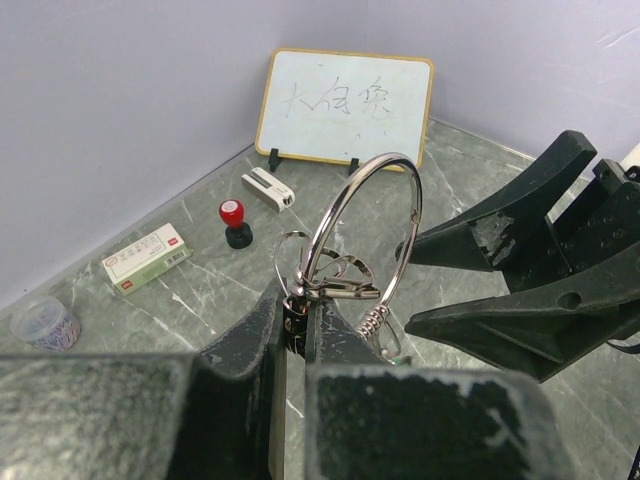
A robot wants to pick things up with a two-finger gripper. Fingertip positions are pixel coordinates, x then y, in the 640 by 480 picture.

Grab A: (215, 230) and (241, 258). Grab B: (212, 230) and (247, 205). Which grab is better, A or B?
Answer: B

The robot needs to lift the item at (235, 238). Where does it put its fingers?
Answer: [[219, 223], [250, 220]]

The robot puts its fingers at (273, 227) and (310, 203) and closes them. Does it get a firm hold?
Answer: No

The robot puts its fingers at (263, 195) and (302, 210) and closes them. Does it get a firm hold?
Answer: No

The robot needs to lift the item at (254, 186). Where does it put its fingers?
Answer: [[249, 205], [286, 180]]

